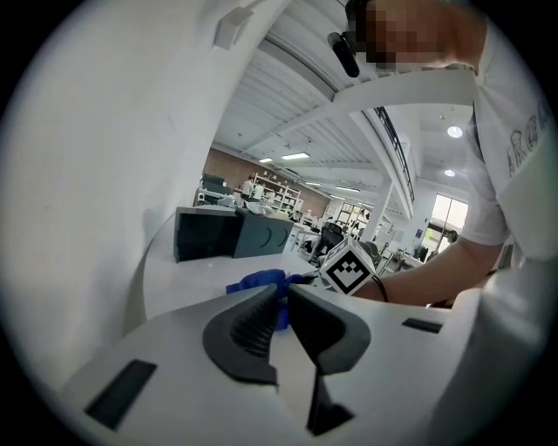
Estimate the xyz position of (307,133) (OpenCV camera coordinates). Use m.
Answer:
(0.633, -1.998, 2.639)

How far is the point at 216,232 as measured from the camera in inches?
13.05

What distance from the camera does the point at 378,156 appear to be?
1911 millimetres

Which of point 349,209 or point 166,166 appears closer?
point 166,166

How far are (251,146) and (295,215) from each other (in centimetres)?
291.7

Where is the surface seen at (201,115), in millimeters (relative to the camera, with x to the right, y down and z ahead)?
(-356, -486, 452)

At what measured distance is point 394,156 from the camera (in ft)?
6.715

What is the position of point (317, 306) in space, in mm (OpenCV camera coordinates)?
(24, 54, 73)

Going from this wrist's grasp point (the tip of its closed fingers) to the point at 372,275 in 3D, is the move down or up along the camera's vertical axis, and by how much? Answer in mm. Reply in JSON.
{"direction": "down", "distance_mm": 31}

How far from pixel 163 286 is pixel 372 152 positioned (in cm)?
287.6

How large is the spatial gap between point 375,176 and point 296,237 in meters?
2.908

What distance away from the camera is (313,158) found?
3.908 m

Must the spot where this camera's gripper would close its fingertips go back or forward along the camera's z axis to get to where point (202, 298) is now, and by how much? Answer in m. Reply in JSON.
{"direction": "forward", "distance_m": 0.103}

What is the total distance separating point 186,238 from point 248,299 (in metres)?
0.278

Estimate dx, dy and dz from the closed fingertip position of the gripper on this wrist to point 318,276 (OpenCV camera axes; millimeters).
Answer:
(70, 57, 134)

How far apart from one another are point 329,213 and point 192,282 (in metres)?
4.938

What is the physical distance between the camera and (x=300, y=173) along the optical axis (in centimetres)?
488.5

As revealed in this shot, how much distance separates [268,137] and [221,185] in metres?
1.922

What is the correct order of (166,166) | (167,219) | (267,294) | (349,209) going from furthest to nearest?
(349,209) > (167,219) > (166,166) > (267,294)

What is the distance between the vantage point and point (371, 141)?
1.687 meters

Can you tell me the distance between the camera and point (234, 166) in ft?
16.029

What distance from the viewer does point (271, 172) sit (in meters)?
4.830

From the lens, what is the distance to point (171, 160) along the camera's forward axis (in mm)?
313

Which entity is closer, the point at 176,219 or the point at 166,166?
the point at 176,219

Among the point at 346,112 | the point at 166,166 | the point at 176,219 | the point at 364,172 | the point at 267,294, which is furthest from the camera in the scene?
the point at 364,172

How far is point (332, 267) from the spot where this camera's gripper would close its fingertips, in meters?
0.109

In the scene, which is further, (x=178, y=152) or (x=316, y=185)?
(x=316, y=185)
